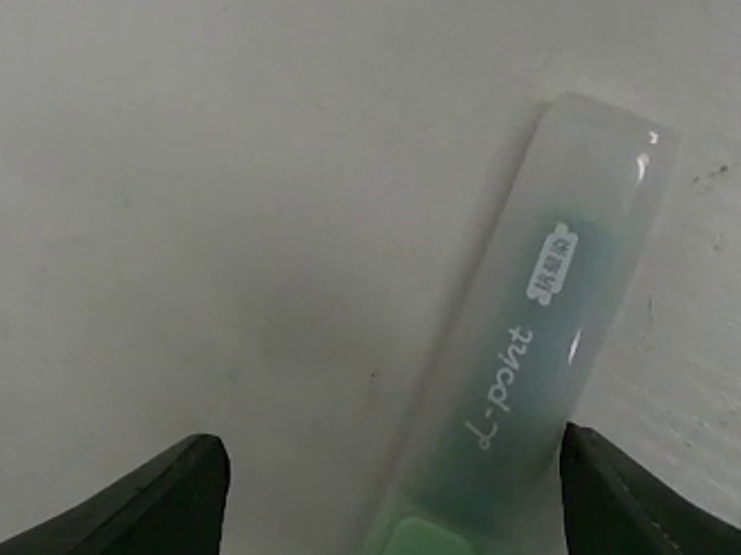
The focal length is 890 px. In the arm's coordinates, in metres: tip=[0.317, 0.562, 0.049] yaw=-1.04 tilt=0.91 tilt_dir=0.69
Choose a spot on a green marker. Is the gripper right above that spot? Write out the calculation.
Green marker: at (565, 245)
Going straight down, the gripper lands at: (399, 446)
Gap right in the picture ≈ 0.029 m
Gap up in the picture ≈ 0.034 m
Picture right, in the arm's axes = (cos(yaw), sin(yaw)) = (cos(-1.04), sin(-1.04)) = (0.506, -0.862)
Picture up, in the arm's axes = (-sin(yaw), cos(yaw)) = (0.862, 0.506)
Move = gap right × picture right + gap up × picture up = 0.029 × (0.506, -0.862) + 0.034 × (0.862, 0.506) = (0.044, -0.008) m
New position = tip + move = (0.317, 0.562) + (0.044, -0.008) = (0.361, 0.554) m
Distance to move = √(0.044² + (-0.008)²) = 0.045 m
Lined up (within 0.02 m)? 0.045 ≥ 0.02, so no
